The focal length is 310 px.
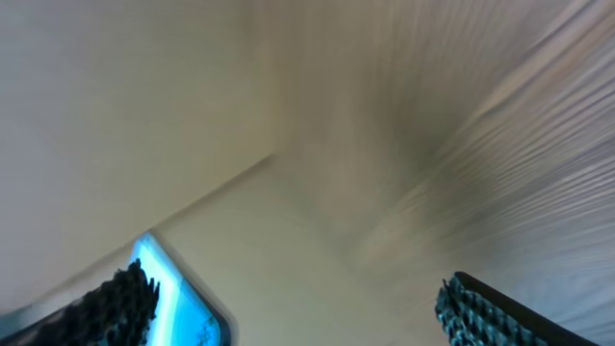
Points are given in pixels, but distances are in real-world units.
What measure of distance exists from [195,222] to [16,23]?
64.1 cm

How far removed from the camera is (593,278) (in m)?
0.28

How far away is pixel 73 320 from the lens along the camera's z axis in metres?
0.07

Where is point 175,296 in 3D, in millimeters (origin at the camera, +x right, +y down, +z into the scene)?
(-80, 75, 188)

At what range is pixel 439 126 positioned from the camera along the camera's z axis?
0.32 m

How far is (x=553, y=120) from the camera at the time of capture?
22.3 cm

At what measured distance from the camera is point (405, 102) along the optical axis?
0.34 m

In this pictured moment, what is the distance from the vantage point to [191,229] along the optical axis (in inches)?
34.91

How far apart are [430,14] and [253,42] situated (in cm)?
38.3

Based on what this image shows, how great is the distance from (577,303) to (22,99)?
2.206ft

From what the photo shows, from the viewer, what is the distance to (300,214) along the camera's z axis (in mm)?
933

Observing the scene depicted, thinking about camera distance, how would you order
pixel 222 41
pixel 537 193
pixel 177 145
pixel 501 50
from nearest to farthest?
pixel 501 50 < pixel 537 193 < pixel 222 41 < pixel 177 145

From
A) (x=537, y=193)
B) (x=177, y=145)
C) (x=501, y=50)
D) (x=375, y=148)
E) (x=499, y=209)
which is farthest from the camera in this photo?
(x=177, y=145)

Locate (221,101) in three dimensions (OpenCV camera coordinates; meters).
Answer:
(-0.173, -0.144, 0.630)

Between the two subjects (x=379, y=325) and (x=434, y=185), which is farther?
(x=379, y=325)

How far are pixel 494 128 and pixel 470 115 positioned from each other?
2.3 centimetres

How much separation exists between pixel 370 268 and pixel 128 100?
0.70 metres

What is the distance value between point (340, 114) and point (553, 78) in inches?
11.59

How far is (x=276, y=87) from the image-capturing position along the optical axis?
2.054ft

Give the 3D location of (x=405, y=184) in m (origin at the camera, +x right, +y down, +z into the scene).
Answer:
(0.140, 0.016, 0.445)

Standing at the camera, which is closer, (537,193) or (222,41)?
(537,193)

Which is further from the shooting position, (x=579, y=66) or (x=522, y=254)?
(x=522, y=254)

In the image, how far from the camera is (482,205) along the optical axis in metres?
0.34
